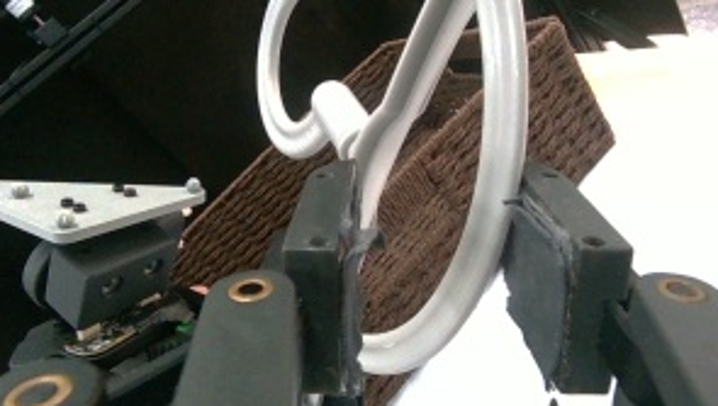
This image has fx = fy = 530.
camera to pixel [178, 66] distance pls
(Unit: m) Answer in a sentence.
In camera coordinates, pixel [178, 66] has a depth of 1.123 m.

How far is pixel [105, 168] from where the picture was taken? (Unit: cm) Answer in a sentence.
The estimated depth of pixel [105, 168] from the camera is 112.8 cm.

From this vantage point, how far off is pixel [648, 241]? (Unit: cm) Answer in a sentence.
The depth of pixel [648, 241] is 32.5 cm.

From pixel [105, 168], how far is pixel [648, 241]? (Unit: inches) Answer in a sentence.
Measured in 3D, the distance from pixel [105, 168] to pixel [648, 241] is 42.4 in.

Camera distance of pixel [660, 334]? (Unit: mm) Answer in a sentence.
Relative to the camera, pixel [660, 334] sits at a depth of 61 mm.

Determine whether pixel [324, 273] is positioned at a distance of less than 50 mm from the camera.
No

